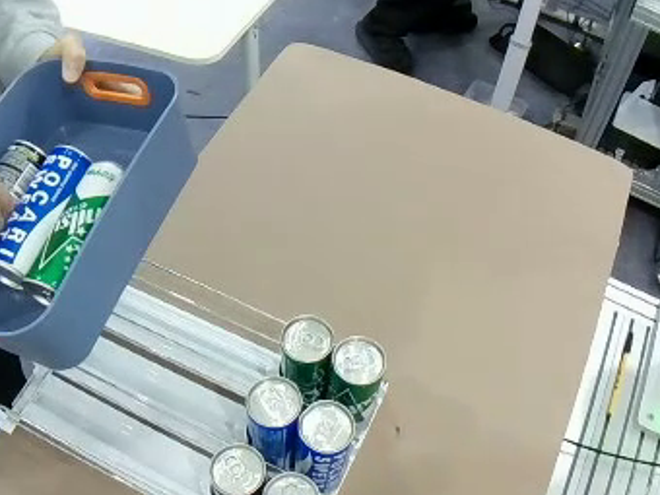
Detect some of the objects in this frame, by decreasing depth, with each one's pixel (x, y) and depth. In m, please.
green soda can: [307, 340]; 0.670 m
green soda can: [360, 363]; 0.660 m
blue soda can: [274, 404]; 0.635 m
blue soda can: [327, 429]; 0.628 m
green soda can: [92, 195]; 0.617 m

